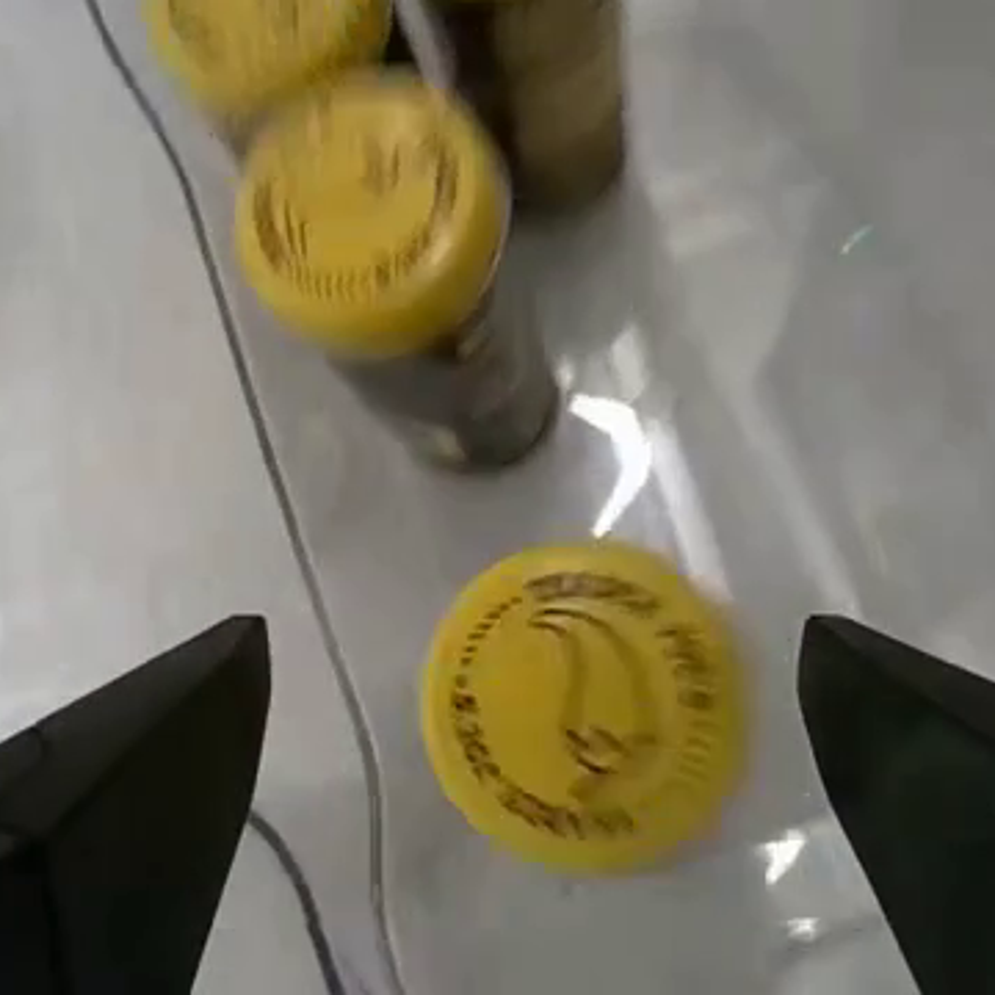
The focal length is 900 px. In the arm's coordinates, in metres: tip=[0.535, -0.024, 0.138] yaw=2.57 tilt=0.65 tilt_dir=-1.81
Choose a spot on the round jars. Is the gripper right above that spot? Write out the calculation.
Round jars: at (581, 703)
Where the gripper would land: (570, 676)
Error right in the image ≈ 0.001 m
Error up in the image ≈ -0.004 m
Image right, in the arm's axes = (cos(yaw), sin(yaw)) = (cos(2.57), sin(2.57)) = (-0.841, 0.541)
Image up, in the arm's axes = (-sin(yaw), cos(yaw)) = (-0.541, -0.841)
Move = error right * image right + error up * image up = 0.001 * (-0.841, 0.541) + (-0.004) * (-0.541, -0.841) = (0.001, 0.004) m
Target = tip + move = (0.535, -0.024) + (0.001, 0.004) = (0.536, -0.020) m
Distance to move = sqrt(0.001^2 + 0.004^2) = 0.004 m
Lined up (within 0.02 m)? 0.004 < 0.02, so yes
